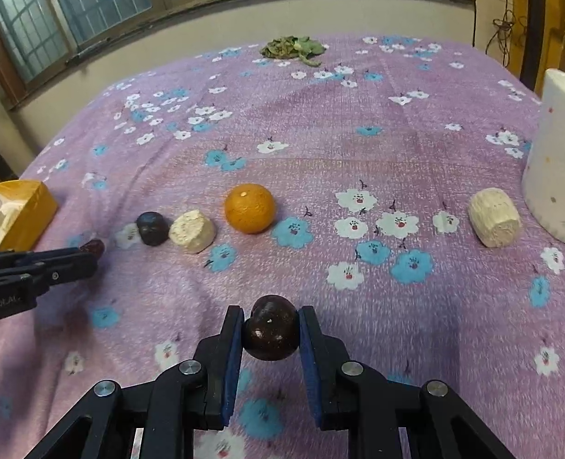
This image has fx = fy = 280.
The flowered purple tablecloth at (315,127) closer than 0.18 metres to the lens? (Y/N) N.
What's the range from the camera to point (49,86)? 1.095 metres.
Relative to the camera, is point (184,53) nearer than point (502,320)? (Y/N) N.
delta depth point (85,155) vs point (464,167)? 0.135 metres.
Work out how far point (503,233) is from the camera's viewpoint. 0.134 metres.
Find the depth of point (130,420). 0.057 metres.
